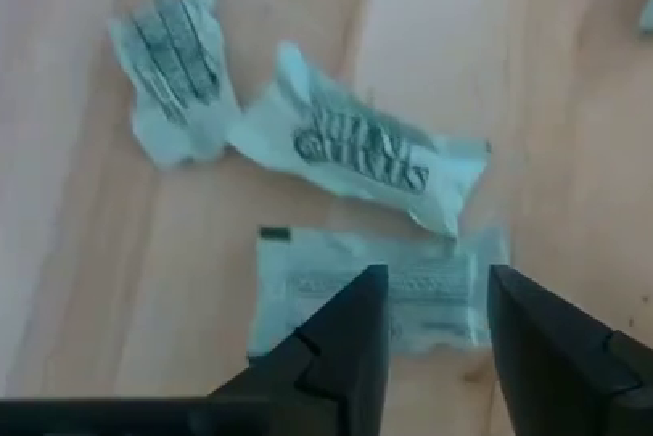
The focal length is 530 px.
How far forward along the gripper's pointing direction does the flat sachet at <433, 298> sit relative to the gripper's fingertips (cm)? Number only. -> 0.6
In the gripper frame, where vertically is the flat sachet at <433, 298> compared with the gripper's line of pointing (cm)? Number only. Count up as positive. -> -0.5
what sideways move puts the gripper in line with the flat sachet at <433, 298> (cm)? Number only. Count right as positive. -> -0.4
